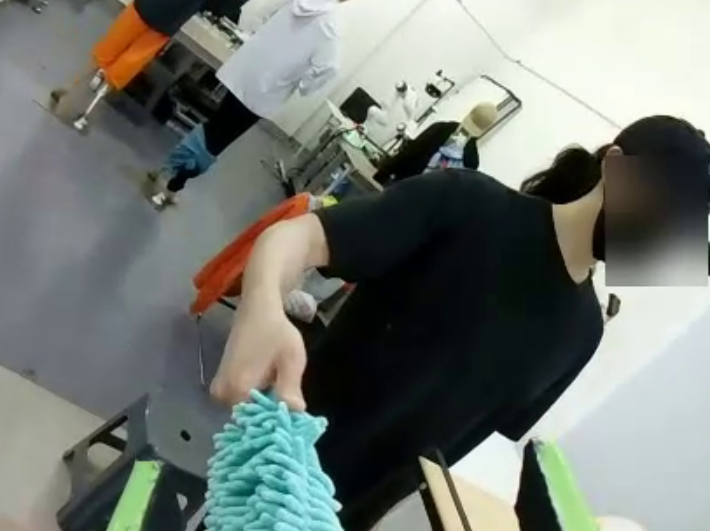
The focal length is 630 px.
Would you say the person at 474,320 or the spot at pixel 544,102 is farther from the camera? spot at pixel 544,102
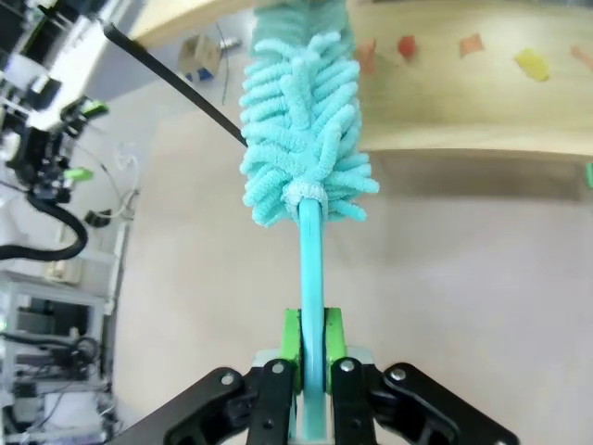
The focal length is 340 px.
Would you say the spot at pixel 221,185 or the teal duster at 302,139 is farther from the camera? spot at pixel 221,185
